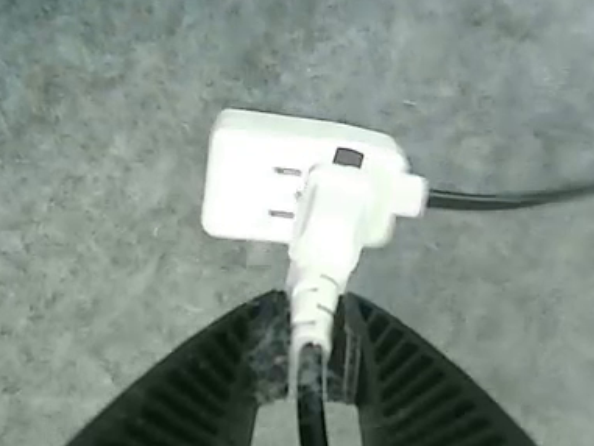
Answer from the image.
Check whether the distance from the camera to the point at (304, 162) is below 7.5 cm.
No

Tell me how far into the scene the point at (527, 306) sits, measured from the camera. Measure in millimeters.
220 mm

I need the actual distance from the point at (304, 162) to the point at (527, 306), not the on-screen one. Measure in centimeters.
9.5 cm

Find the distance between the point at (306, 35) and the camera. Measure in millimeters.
178 mm

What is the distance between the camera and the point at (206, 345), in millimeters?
114 mm

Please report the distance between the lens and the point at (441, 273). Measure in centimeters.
21.2 cm

